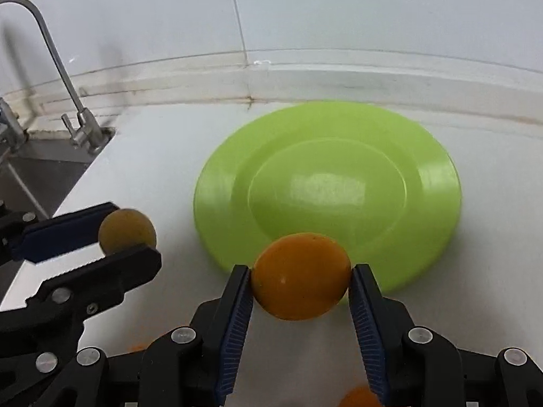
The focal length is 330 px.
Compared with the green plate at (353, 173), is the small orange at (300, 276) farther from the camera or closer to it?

closer

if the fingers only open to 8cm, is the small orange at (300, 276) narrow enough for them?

yes

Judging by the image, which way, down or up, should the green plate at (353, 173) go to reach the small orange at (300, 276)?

down

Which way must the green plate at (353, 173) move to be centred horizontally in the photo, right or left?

left

